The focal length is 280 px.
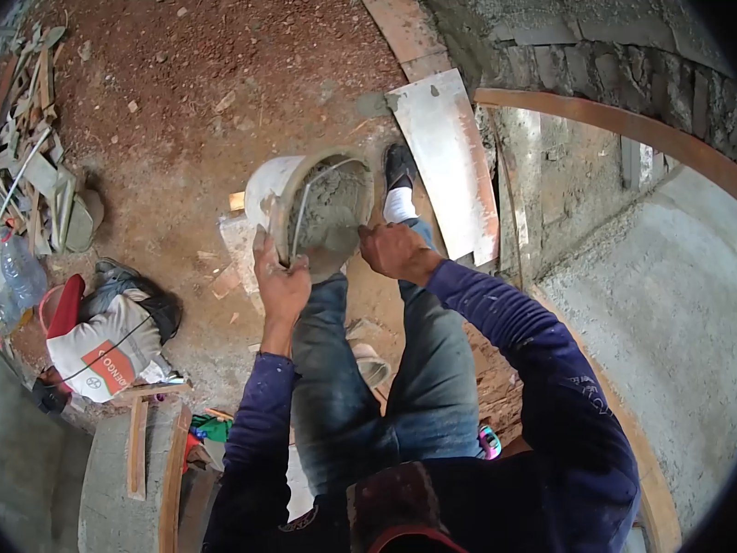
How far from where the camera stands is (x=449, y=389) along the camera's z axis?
0.49m

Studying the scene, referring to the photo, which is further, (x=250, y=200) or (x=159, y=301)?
(x=159, y=301)

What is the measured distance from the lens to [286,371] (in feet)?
1.21

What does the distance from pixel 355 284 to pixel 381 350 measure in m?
0.39

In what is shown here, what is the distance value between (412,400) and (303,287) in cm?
31.0

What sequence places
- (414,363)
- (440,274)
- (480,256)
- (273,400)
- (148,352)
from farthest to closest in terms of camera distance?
(480,256) > (148,352) > (414,363) > (440,274) > (273,400)

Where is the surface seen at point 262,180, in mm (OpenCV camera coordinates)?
(-174, -161, 429)

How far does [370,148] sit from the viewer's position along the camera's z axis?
84.9cm

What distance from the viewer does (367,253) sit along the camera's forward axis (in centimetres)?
48.0

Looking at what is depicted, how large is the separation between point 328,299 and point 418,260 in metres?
0.39

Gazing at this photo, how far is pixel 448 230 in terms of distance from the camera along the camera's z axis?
1.06 m

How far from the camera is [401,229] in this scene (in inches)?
18.77

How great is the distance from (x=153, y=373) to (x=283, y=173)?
1464 millimetres

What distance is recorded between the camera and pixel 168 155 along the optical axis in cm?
70.2

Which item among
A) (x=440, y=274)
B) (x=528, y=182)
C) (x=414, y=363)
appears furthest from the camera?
(x=528, y=182)

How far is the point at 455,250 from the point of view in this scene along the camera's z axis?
3.695 feet

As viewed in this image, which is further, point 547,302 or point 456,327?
point 547,302

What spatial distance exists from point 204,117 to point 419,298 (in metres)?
0.83

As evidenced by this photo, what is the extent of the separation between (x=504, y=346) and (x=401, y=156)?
67.2 centimetres

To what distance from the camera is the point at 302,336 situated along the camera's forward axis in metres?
0.57

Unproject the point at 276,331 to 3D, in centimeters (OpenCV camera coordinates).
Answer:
(-12.2, 7.4, 36.0)

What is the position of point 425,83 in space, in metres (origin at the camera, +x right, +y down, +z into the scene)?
(0.178, -0.564, 0.679)

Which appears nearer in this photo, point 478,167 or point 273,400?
point 273,400
